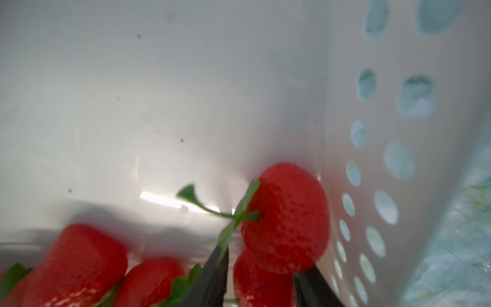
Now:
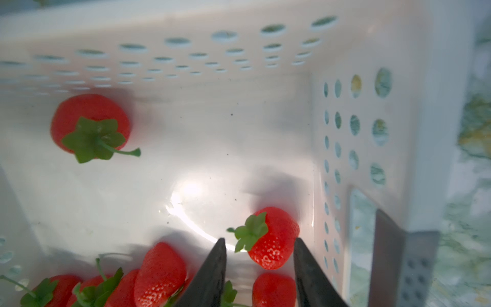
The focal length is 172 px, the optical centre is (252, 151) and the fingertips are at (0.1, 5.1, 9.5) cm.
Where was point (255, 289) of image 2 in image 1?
[237, 273]
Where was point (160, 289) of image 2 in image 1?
[68, 300]
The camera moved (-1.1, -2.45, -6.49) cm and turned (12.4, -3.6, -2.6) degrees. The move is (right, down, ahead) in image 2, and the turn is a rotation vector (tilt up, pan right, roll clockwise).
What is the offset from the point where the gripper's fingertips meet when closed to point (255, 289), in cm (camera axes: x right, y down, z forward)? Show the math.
Same point in image 1: (237, 273)
Lens distortion: small
Corrected for the turn = (237, 273) rotated by (-12.4, 3.6, 2.6) degrees = (238, 339)
Shift in y = 339 - 289 = 50 px
Pixels from centre = 339 - 151 = 188 px
Depth = (focal length × move down - pixels from centre × move ahead) / shift = (172 × (-2.45) - 188 × (-6.49)) / 50 = (-421.4 - (-1220.12)) / 50 = 798.72 / 50 = 16.0 cm
Right of the camera ≈ 0.2 cm
Down from the camera ≈ 12.0 cm
Offset = (right, down, depth) - fingertips = (0.2, 12.0, 16.0) - (0.1, 5.1, 9.5) = (0.1, 6.9, 6.5) cm
Would the fingertips close on that exact spot? no
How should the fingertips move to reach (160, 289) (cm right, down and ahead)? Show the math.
Same point in image 1: (68, 300)
Lens distortion: small
Corrected for the turn = (68, 300) rotated by (-12.4, 3.6, 2.6) degrees = (42, 355)
Shift in x = 42 - 160 = -118 px
Pixels from centre = 42 - 252 = -210 px
Depth = (focal length × move right - pixels from centre × move ahead) / shift = (172 × (-1.1) - (-210) × (-6.49)) / (-118) = (-189.2 - 1362.9) / (-118) = -1552.1 / (-118) = 13.2 cm
Right of the camera ≈ -7.1 cm
Down from the camera ≈ 10.0 cm
Offset = (right, down, depth) - fingertips = (-7.1, 10.0, 13.2) - (0.1, 5.1, 9.5) = (-7.2, 4.9, 3.7) cm
Would the fingertips close on that exact spot? no
